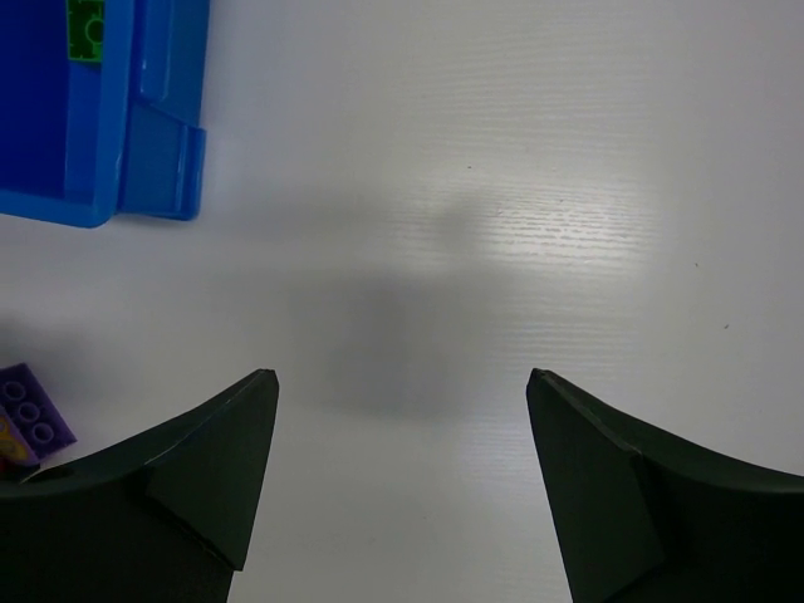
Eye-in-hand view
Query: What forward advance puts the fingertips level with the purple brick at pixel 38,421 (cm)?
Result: Estimated 7.3 centimeters.
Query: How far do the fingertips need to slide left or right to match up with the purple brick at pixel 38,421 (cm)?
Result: Maybe 23.8 centimeters left.
